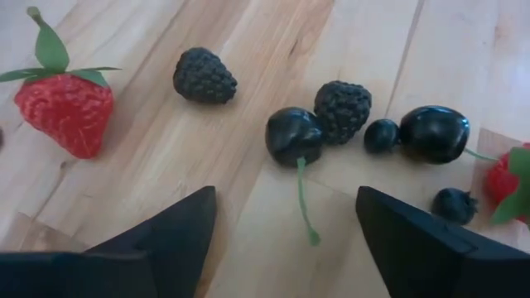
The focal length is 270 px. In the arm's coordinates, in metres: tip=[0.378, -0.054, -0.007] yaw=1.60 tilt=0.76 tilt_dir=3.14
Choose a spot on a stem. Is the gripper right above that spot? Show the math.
Stem: pixel (301, 161)
Spot straight below the gripper: (290, 199)
Gap right in the image ≈ 0.003 m
Gap up in the image ≈ 0.013 m
Image right, in the arm's axes = (cos(yaw), sin(yaw)) = (cos(1.60), sin(1.60)) = (-0.029, 1.000)
Image up, in the arm's axes = (-sin(yaw), cos(yaw)) = (-1.000, -0.029)
Move = gap right · image right + gap up · image up = 0.003 · (-0.029, 1.000) + 0.013 · (-1.000, -0.029) = (-0.013, 0.003) m
Goal = tip + move = (0.378, -0.054) + (-0.013, 0.003) = (0.365, -0.051) m
Length of the move = √((-0.013)² + 0.003²) = 0.013 m
Lined up (within 0.02 m)? 0.013 < 0.02, so yes
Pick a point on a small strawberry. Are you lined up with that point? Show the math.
Small strawberry: pixel (63, 98)
Spot straight below the gripper: (290, 199)
Gap right in the image ≈ -0.084 m
Gap up in the image ≈ 0.030 m
Image right, in the arm's axes = (cos(yaw), sin(yaw)) = (cos(1.60), sin(1.60)) = (-0.029, 1.000)
Image up, in the arm's axes = (-sin(yaw), cos(yaw)) = (-1.000, -0.029)
Move = gap right · image right + gap up · image up = -0.084 · (-0.029, 1.000) + 0.030 · (-1.000, -0.029) = (-0.028, -0.085) m
Goal = tip + move = (0.378, -0.054) + (-0.028, -0.085) = (0.350, -0.139) m
Length of the move = √((-0.028)² + (-0.085)²) = 0.089 m
Lined up (within 0.02 m)? 0.089 ≥ 0.02, so no
